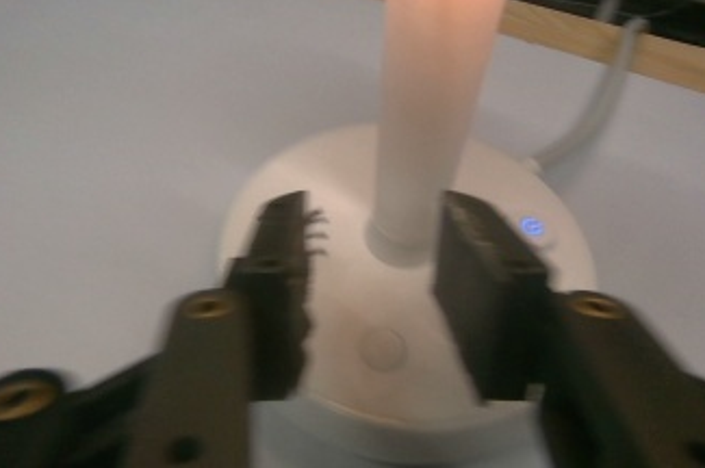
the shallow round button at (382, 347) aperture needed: 1.2 centimetres
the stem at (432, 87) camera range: 9.7 centimetres
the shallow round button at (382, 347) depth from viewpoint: 12.2 centimetres
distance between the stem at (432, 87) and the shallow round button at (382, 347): 6.6 centimetres
